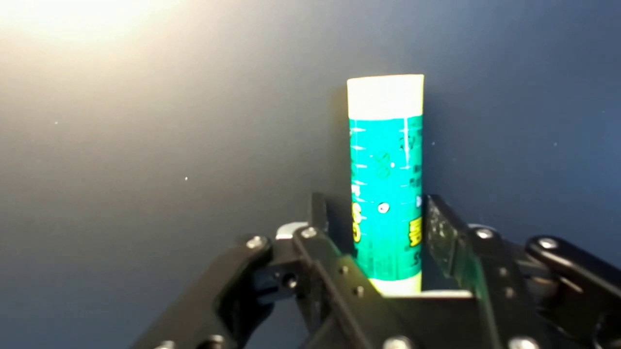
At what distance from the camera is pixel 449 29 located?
0.168 metres

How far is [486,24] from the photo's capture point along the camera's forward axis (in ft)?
0.551

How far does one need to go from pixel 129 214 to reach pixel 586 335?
19.2cm

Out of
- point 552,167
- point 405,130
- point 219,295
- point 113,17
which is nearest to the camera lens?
point 219,295

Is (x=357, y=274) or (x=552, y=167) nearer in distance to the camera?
(x=357, y=274)

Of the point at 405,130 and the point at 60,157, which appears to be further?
the point at 60,157

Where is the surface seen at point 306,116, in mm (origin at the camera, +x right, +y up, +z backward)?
(-3, 30, -174)

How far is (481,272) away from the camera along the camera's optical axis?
0.314 ft

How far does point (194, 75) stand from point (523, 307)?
0.157 meters

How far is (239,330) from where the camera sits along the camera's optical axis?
0.332 feet

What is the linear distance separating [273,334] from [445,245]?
0.365 feet

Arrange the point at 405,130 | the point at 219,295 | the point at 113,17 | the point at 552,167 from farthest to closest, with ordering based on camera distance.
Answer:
1. the point at 552,167
2. the point at 113,17
3. the point at 405,130
4. the point at 219,295

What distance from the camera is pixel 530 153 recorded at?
18.2 cm

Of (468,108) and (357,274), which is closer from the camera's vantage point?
(357,274)

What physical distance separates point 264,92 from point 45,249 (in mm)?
140

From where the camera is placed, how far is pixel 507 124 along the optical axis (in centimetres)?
17.8

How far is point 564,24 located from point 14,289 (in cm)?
30.7

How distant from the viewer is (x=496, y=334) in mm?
73

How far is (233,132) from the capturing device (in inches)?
6.89

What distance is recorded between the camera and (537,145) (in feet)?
0.594

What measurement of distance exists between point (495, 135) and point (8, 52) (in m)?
0.236

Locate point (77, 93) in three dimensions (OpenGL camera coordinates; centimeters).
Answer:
(-11.2, 4.0, -16.9)

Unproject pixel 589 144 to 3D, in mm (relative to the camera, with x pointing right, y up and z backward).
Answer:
(141, 16, -182)
